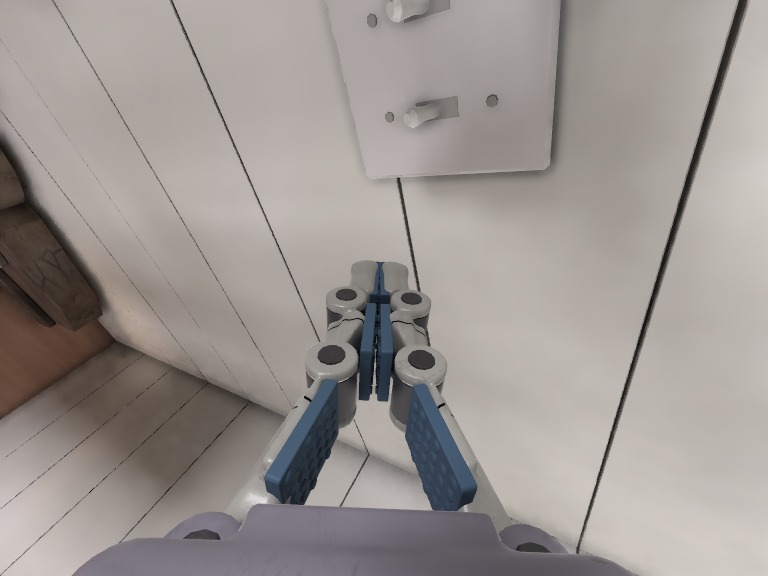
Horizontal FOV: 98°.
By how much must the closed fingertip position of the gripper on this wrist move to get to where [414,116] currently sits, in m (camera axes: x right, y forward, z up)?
(0.018, 0.033, 0.096)

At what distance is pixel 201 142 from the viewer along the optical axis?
302 mm

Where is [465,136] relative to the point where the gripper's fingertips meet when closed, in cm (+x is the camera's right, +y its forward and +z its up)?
(4.8, 4.4, 9.0)

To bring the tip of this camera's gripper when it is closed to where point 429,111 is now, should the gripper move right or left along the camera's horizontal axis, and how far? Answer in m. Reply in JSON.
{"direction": "right", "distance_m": 0.027}

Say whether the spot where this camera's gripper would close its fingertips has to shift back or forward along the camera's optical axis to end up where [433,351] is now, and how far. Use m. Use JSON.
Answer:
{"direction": "back", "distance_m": 0.043}

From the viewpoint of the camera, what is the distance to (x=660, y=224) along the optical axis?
0.170 m

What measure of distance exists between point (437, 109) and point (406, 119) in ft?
0.063

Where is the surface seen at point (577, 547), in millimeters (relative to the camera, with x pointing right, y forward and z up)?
(238, 408, -320)

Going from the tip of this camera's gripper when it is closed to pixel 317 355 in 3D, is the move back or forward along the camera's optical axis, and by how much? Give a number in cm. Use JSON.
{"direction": "back", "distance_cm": 4.7}

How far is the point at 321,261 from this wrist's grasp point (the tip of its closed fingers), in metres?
0.190

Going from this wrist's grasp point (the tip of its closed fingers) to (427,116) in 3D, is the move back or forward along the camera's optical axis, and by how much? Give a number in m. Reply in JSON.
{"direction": "forward", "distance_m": 0.038}

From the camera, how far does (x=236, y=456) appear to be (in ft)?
1.993

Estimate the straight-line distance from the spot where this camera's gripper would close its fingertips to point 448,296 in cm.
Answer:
13.8

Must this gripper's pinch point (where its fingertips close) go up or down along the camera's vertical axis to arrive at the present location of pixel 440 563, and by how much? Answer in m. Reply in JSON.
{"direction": "down", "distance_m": 0.030}

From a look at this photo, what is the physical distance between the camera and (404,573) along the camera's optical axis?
41 mm

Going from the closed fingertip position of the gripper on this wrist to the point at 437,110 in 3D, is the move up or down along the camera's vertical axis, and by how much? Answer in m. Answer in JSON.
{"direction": "up", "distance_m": 0.103}

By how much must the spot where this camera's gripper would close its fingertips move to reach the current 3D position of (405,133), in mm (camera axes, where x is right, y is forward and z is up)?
(15, 59, 99)

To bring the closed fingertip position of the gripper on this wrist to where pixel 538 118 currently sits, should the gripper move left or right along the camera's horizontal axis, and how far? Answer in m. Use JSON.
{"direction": "right", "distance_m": 0.078}
